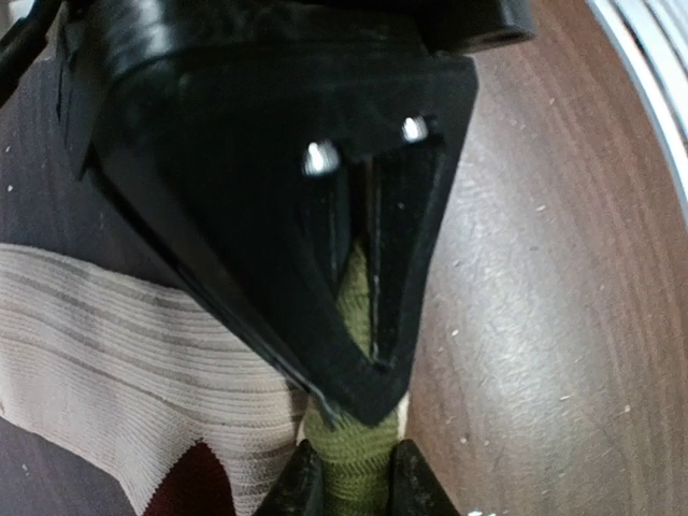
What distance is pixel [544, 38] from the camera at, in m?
~0.110 metres
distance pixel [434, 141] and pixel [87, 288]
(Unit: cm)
~12.2 centimetres
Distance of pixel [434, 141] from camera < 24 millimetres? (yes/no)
no
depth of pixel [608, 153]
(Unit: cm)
~10.8 centimetres
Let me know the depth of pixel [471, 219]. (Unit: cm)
~10.8 centimetres
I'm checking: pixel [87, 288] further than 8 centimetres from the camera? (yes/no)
yes
